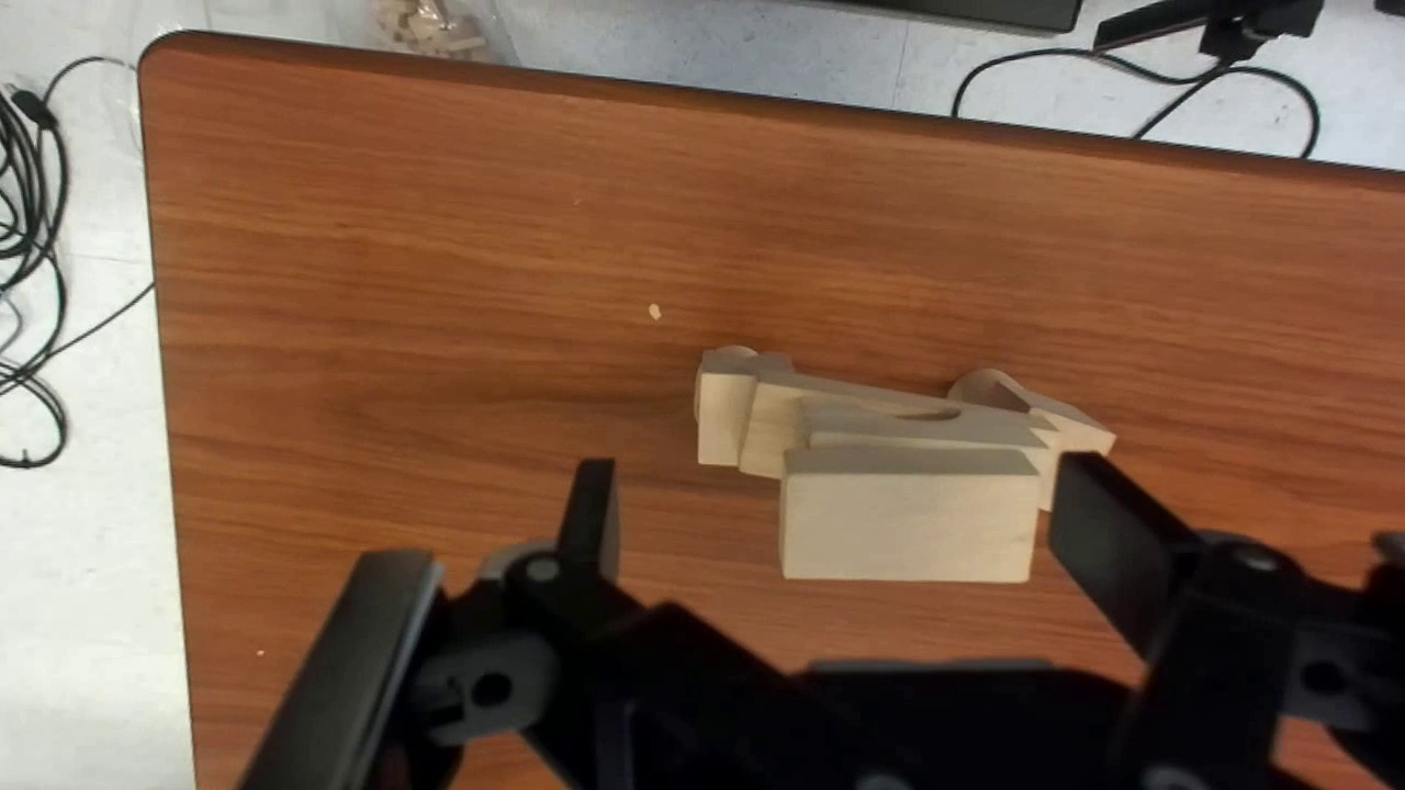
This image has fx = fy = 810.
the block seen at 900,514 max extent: 59 millimeters
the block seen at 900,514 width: 31 millimeters
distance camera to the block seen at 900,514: 188 millimeters
